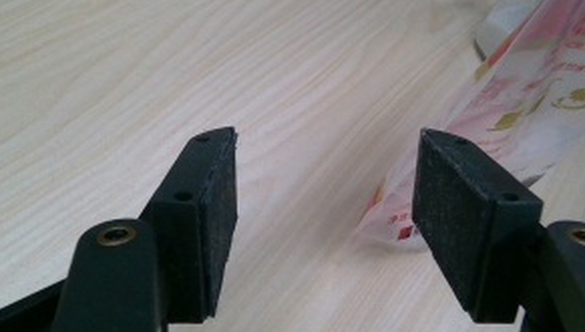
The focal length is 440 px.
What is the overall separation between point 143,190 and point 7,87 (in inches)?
4.16

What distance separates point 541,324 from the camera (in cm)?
7.4

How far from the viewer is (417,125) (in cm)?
29.6

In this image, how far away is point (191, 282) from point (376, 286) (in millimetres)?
165

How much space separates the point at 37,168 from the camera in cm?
23.0

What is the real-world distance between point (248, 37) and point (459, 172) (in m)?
0.251

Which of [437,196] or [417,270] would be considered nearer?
[437,196]

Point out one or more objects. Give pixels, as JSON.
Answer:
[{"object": "pouch", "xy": [567, 75]}]

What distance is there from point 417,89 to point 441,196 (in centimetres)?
23.4

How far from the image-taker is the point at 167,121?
26.1 cm

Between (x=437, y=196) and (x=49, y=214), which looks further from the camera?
(x=49, y=214)

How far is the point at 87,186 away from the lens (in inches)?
9.06

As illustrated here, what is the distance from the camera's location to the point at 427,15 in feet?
1.206

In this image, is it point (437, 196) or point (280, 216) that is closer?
point (437, 196)

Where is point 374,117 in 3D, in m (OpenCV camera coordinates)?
(0.055, -0.032, 0.292)

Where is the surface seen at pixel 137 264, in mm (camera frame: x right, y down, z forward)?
(-24, 15, 68)

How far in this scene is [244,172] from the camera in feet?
0.826

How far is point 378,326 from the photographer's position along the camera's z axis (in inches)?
8.56
